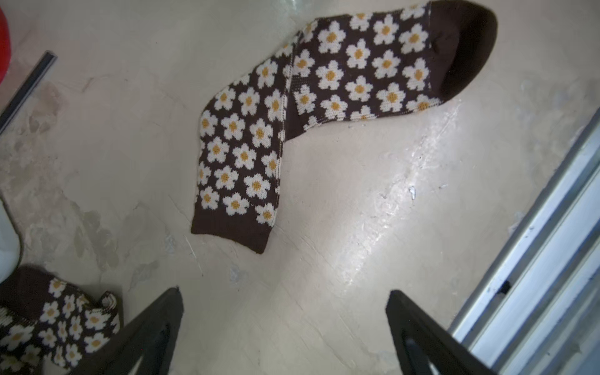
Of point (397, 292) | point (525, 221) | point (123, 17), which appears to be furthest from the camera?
point (123, 17)

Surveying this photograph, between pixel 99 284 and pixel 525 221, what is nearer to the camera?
pixel 525 221

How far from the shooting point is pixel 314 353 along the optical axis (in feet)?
0.620

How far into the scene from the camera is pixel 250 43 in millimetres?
180

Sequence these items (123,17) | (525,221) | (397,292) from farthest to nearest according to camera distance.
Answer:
(123,17) > (525,221) > (397,292)

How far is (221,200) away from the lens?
188 millimetres

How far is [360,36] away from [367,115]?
5.9cm

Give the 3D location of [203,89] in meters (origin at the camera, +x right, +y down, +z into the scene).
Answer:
(-0.078, -0.078, 0.186)

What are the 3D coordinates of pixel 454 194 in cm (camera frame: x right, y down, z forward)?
(13.3, 0.9, 17.0)

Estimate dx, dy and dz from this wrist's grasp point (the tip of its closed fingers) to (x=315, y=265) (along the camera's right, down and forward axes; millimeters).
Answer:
(21, 18, 89)

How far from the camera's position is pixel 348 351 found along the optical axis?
186 mm

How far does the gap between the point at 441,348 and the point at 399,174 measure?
131mm

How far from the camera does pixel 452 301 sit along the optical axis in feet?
0.575

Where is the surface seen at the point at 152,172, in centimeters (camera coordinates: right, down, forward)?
(-12.9, -0.9, 19.5)

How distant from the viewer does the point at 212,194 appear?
189mm

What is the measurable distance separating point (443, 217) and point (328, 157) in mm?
105

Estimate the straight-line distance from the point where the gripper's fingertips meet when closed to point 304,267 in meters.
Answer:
0.093

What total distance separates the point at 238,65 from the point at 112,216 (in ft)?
0.585

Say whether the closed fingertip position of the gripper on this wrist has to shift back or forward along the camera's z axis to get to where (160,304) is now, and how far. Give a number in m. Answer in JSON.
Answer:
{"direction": "back", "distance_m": 0.019}

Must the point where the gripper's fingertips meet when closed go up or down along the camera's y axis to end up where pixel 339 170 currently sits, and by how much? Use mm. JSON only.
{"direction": "up", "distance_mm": 60}

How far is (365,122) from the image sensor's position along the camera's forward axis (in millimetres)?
174

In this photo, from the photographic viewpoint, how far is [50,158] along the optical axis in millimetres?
205

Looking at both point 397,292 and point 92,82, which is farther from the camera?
point 92,82

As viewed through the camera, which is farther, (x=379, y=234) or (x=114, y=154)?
(x=114, y=154)

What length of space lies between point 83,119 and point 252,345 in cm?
25.6

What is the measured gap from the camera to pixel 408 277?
0.583 ft

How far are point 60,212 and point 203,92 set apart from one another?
18.3 cm
